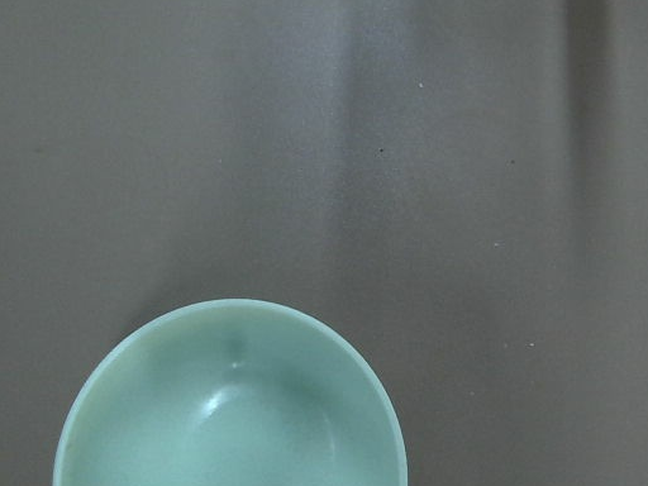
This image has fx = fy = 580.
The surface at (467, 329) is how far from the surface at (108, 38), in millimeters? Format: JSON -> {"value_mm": 251}
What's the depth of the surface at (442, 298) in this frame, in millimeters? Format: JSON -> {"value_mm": 293}
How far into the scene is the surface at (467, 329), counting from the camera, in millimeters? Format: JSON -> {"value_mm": 289}
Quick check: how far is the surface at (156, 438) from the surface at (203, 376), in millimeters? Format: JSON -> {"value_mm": 34}
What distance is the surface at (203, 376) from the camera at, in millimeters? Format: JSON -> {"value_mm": 272}
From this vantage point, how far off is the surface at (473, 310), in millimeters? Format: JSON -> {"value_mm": 291}
